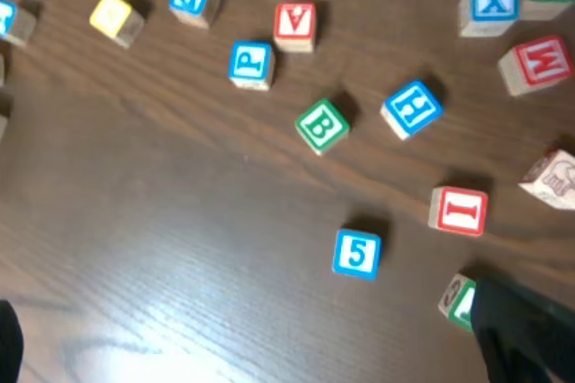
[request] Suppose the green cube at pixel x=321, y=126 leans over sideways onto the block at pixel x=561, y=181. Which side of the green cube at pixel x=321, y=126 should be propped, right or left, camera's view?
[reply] Right.
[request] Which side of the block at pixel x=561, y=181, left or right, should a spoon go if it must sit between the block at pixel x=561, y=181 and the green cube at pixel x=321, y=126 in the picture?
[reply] Left.
